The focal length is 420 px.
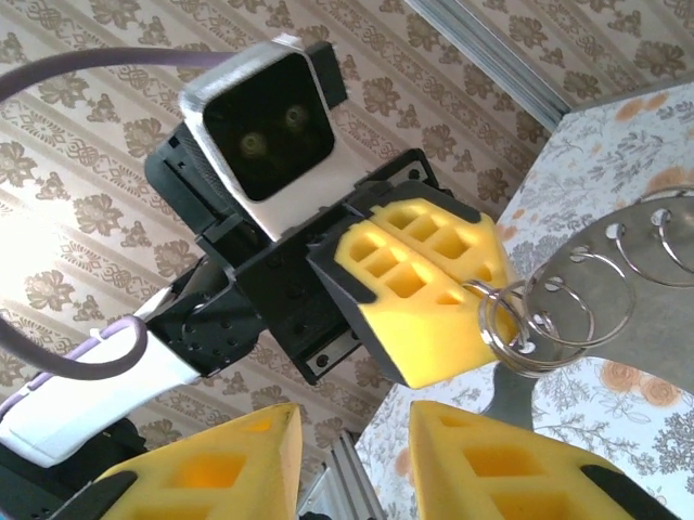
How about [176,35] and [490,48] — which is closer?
[176,35]

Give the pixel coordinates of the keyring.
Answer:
(607, 282)

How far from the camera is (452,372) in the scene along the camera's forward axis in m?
0.121

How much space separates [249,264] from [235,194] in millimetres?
26

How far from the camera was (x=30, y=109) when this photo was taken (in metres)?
0.615

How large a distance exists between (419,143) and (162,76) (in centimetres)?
43.9

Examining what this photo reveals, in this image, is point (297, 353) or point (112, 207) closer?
point (297, 353)

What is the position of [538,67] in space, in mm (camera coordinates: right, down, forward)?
(335, -341, 745)

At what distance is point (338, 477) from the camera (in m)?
0.730

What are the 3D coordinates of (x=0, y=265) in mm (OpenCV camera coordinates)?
(-530, 10, 635)

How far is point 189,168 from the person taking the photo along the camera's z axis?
0.724ft

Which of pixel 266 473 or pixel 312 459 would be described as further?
pixel 312 459

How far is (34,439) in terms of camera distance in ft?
1.037

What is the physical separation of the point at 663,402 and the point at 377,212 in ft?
1.202

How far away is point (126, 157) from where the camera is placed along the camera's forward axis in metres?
0.657

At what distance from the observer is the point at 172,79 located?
2.154 ft

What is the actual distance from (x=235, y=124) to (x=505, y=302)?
0.099 meters

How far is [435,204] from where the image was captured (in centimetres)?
14.4
